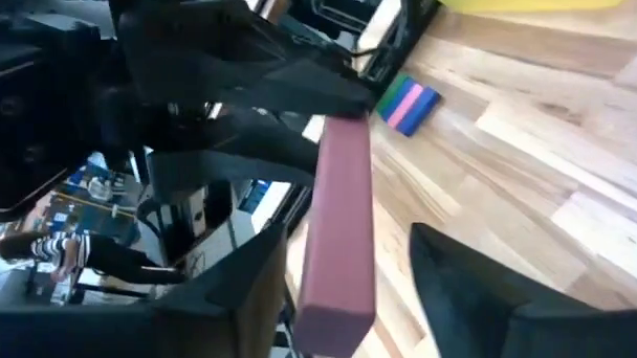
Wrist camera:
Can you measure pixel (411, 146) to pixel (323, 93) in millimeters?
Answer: 406
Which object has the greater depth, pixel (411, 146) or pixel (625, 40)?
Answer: pixel (411, 146)
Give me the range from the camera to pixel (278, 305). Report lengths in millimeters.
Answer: 91
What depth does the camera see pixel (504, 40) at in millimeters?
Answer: 426
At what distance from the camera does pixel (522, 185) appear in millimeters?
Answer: 350
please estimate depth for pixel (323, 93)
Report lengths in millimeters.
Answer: 114
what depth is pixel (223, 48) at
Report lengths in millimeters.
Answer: 136
